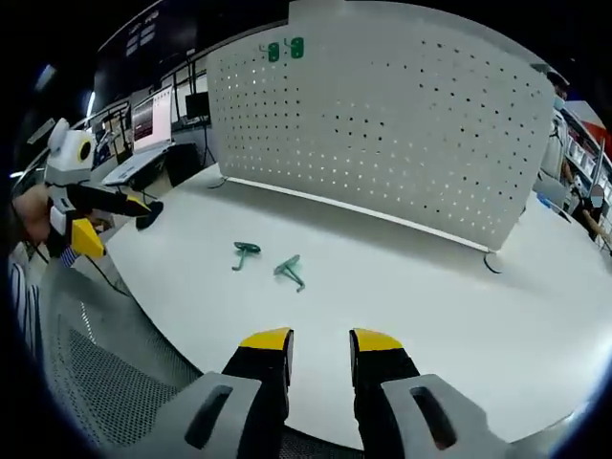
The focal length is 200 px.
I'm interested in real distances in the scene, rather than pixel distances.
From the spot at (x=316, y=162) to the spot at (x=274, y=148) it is 100 mm.
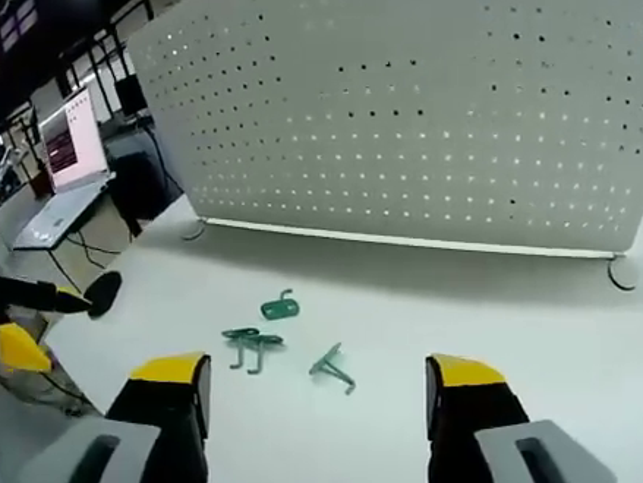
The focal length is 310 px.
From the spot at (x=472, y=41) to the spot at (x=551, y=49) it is 79 mm.
